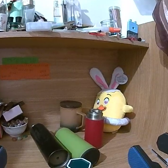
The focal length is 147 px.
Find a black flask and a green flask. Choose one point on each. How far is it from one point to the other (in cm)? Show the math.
Black flask: at (49, 149), depth ≈ 37.0 cm
Green flask: at (76, 145), depth ≈ 38.4 cm
Gap in the image plane ≈ 7.3 cm
Depth gap = 38.4 − 37.0 = 1.4 cm
Total distance = √(gap in the image plane² + depth gap²) = √(7.3² + 1.4²) = 7.4 cm
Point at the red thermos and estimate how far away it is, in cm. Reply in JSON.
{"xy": [93, 128], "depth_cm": 44.5}
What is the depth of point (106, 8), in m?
0.595
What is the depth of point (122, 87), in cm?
62.7
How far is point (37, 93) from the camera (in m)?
0.599
